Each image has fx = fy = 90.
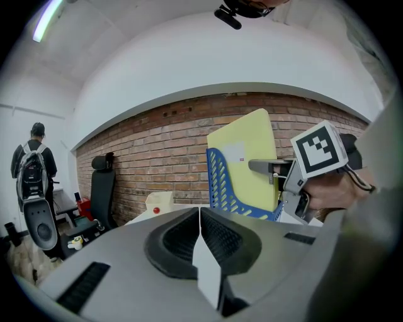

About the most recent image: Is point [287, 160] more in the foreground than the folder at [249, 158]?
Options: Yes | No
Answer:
Yes
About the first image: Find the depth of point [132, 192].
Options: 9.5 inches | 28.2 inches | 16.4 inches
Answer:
28.2 inches
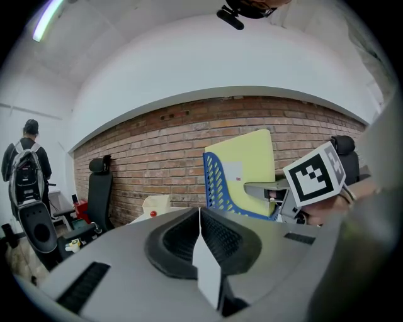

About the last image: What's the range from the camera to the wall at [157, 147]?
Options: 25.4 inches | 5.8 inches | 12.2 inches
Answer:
25.4 inches
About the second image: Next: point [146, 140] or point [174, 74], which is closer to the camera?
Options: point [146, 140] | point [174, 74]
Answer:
point [174, 74]
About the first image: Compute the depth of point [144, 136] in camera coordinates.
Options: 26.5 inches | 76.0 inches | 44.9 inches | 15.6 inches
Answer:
26.5 inches
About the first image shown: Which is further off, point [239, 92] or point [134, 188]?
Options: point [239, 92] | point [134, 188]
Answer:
point [134, 188]
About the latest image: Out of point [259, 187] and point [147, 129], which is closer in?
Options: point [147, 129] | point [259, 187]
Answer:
point [259, 187]
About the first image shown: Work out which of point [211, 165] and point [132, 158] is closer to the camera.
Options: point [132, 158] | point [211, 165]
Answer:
point [211, 165]
